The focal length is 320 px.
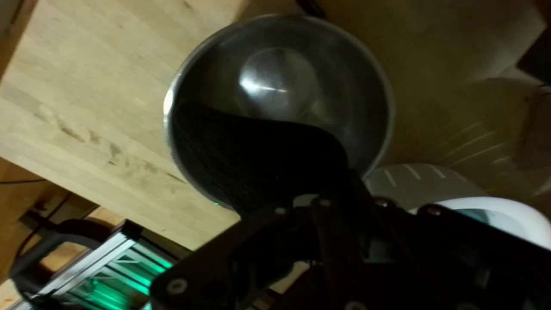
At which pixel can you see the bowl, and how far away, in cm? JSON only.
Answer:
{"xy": [275, 82], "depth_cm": 38.5}

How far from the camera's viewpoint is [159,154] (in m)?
0.44

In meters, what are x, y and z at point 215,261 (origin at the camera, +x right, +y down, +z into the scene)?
(-0.018, 0.031, 0.092)

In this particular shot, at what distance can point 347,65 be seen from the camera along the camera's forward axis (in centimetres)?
33.6

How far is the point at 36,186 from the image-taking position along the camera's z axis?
5.258 feet

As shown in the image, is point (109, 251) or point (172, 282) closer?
point (172, 282)

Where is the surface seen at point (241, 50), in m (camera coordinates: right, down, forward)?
(-0.040, -0.117, 0.349)

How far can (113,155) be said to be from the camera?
1.433 feet

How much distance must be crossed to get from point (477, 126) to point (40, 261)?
80.1cm

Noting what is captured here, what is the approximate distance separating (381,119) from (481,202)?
125mm

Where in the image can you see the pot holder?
[258,159]

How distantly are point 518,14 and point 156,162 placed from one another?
0.48 m

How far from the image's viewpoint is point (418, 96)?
0.41m

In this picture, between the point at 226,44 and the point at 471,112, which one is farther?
the point at 471,112

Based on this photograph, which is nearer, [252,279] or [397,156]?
[252,279]

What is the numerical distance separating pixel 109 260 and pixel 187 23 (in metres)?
0.49

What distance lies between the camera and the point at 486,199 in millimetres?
306

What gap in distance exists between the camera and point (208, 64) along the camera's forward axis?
0.32 m

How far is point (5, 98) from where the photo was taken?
1.259ft
